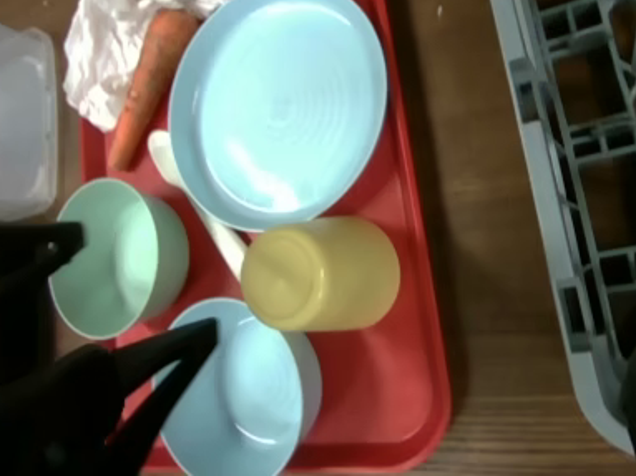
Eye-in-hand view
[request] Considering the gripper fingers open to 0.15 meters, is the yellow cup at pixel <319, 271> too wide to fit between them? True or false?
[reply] false
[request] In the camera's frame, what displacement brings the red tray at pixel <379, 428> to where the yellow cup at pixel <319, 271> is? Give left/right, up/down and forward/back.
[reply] left 0.032 meters, up 0.112 meters, back 0.062 meters
